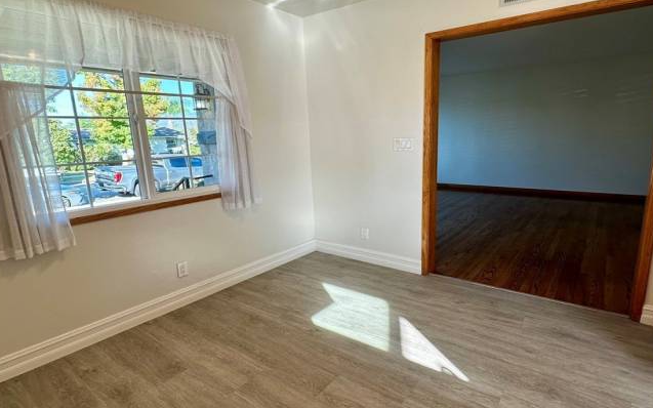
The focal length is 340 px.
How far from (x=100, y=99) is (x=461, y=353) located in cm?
280

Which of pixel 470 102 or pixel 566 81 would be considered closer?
pixel 566 81

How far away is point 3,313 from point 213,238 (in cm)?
135

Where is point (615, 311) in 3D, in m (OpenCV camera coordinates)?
(2.05, 0.75, 2.47)

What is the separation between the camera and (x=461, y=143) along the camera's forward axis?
23.7ft

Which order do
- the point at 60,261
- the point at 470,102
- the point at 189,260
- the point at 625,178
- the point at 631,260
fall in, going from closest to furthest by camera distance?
the point at 60,261
the point at 189,260
the point at 631,260
the point at 625,178
the point at 470,102

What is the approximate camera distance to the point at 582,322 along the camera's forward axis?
7.73ft

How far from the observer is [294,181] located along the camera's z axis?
3.59m

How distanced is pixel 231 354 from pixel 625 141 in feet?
22.3

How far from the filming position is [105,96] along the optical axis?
7.13 ft

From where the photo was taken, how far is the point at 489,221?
4.82 meters

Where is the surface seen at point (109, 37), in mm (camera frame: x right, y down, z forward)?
(-1385, -1065, 2057)

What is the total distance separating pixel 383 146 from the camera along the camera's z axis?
3.18 m

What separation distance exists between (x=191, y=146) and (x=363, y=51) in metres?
1.78

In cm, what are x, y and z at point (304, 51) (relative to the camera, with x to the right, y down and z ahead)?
(-23, -161, 344)

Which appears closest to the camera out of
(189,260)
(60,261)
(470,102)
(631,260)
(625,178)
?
(60,261)

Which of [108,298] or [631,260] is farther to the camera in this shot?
[631,260]

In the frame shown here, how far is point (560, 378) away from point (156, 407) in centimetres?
211

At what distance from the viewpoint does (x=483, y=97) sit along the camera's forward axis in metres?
6.71

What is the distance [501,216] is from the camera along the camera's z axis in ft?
16.6

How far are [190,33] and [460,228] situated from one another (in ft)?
12.8

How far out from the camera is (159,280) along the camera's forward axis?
101 inches

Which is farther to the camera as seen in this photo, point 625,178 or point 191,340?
point 625,178
